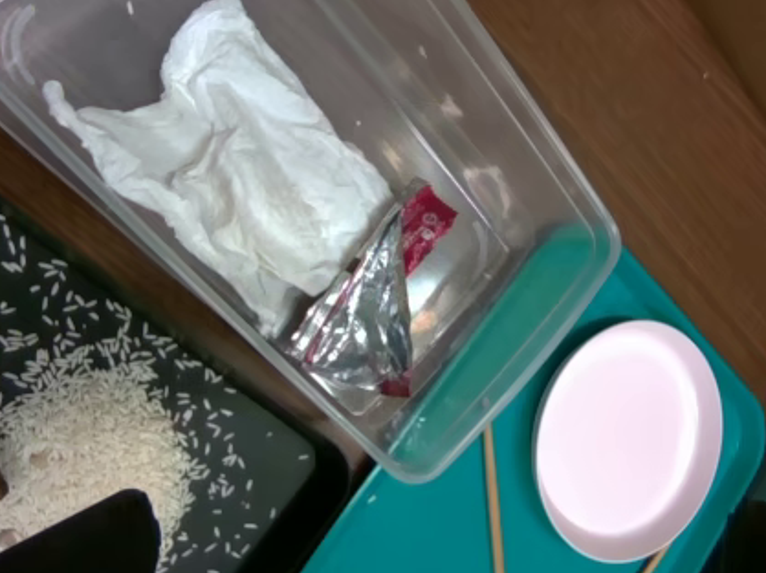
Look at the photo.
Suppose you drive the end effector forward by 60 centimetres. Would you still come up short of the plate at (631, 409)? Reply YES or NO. NO
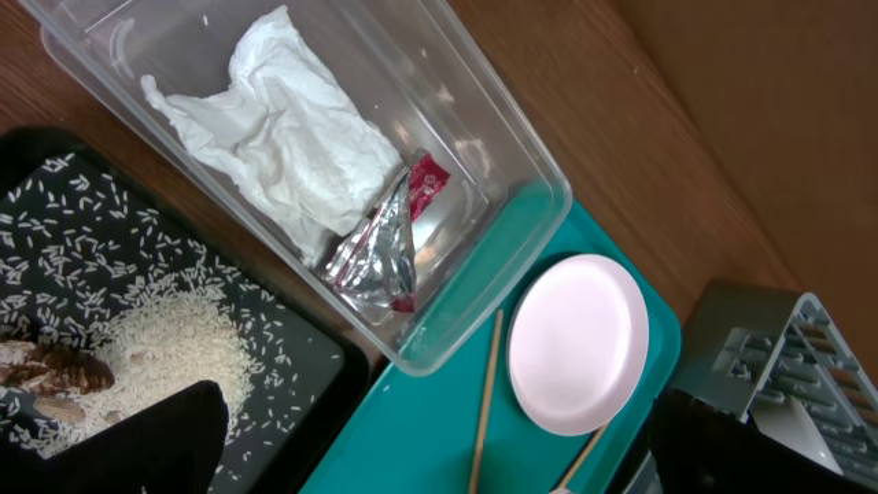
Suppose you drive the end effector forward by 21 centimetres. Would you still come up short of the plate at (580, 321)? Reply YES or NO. YES
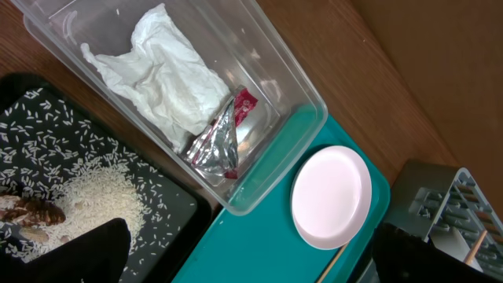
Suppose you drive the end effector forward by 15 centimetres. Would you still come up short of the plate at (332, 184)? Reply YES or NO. YES
